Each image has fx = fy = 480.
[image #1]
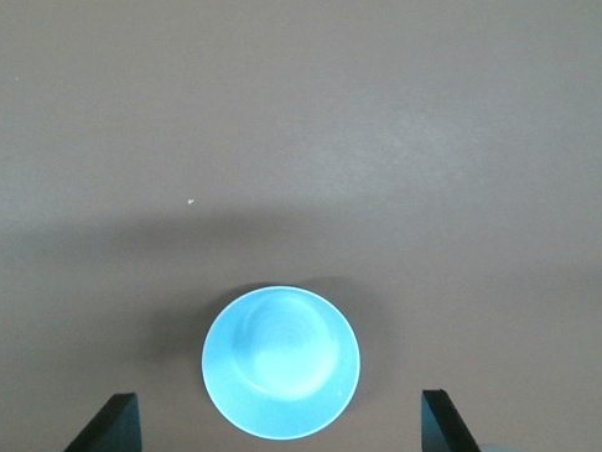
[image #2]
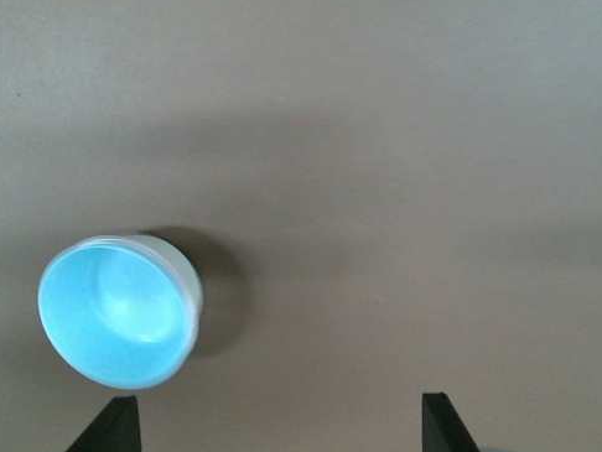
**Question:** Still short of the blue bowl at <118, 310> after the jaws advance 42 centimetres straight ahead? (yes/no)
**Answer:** no

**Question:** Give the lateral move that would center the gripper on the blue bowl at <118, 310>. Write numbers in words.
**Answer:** fifteen centimetres left

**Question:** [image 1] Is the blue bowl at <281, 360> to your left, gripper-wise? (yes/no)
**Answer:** yes

